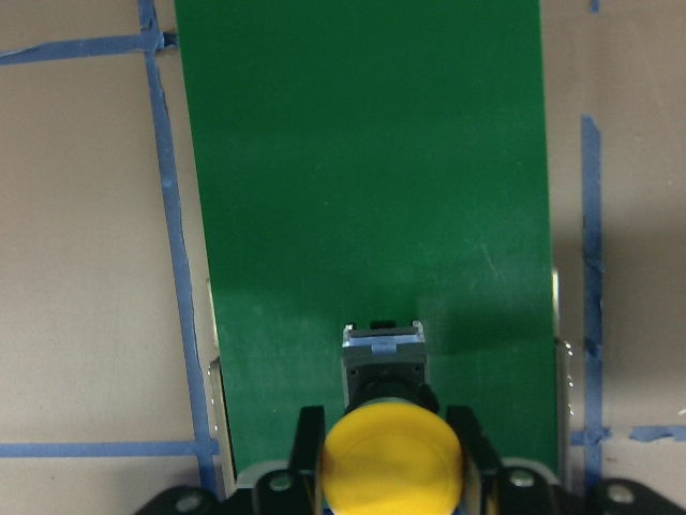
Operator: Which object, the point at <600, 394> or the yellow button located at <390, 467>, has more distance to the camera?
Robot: point at <600, 394>
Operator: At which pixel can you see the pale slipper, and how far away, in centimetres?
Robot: No pale slipper in this image
